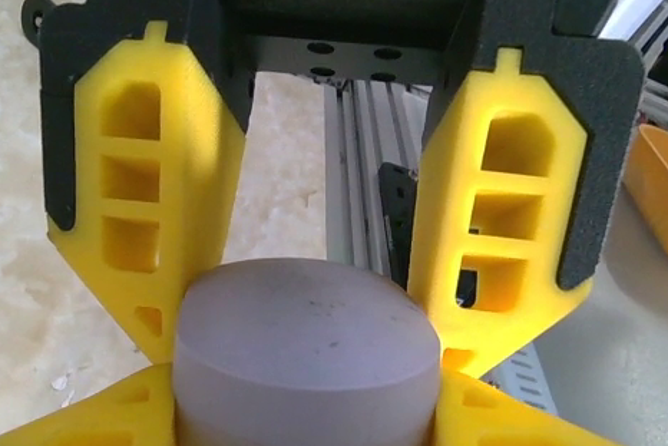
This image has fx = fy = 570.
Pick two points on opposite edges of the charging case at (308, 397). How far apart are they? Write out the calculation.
Actual size ≈ 3.6 cm
Edges: (175, 397), (437, 397)
Size in the image = 437 - 175 = 262 px
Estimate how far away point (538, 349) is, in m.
0.43
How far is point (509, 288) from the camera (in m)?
0.10
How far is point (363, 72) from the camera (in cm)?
14.1
